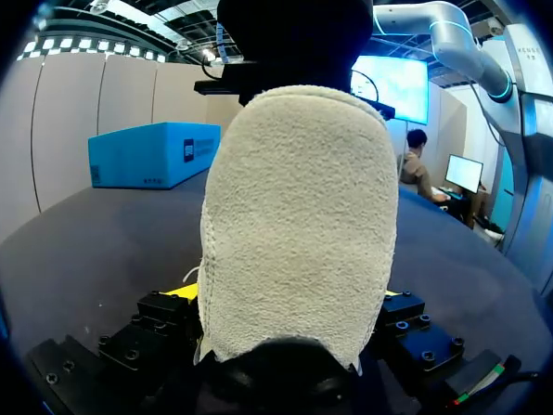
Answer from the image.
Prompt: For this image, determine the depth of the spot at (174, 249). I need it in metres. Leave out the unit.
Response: 0.184

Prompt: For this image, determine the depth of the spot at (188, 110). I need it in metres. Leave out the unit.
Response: 2.181

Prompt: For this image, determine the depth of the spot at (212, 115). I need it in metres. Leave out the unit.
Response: 2.367

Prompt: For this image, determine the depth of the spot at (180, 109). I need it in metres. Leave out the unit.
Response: 2.085

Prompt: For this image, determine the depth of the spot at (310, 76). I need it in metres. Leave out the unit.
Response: 0.095

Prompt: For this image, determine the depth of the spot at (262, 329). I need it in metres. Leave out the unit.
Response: 0.048

